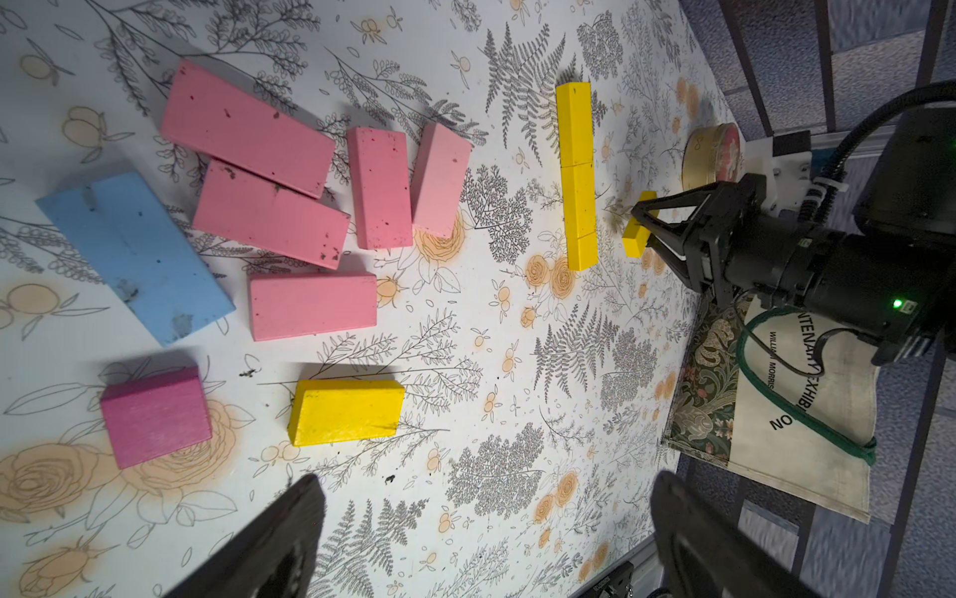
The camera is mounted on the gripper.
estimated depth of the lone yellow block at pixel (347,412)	19 cm
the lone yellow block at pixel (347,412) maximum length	6 cm
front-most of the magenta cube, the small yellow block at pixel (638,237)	The magenta cube
